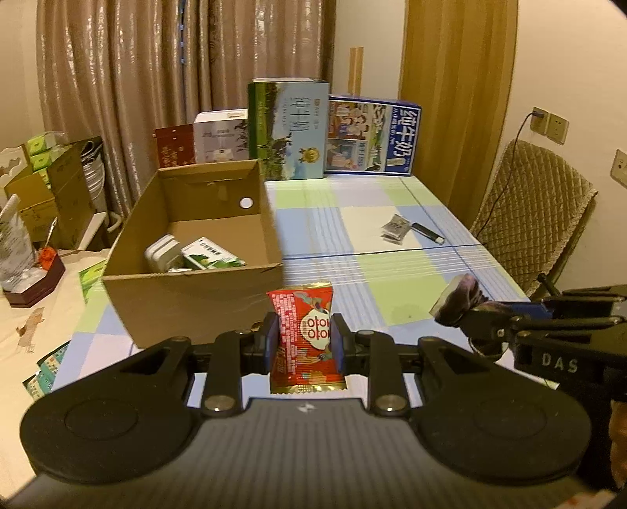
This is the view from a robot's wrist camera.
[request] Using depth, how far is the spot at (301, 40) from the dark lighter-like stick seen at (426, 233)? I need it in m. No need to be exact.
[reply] ~1.37 meters
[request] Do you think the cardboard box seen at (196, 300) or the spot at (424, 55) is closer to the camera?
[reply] the cardboard box seen at (196, 300)
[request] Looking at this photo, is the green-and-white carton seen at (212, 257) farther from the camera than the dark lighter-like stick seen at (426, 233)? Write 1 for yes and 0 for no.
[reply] 0
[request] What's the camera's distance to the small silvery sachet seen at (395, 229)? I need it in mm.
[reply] ~582 millimeters
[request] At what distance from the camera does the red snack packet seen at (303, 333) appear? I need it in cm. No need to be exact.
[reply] ~15 centimeters
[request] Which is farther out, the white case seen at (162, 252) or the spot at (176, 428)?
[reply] the white case seen at (162, 252)
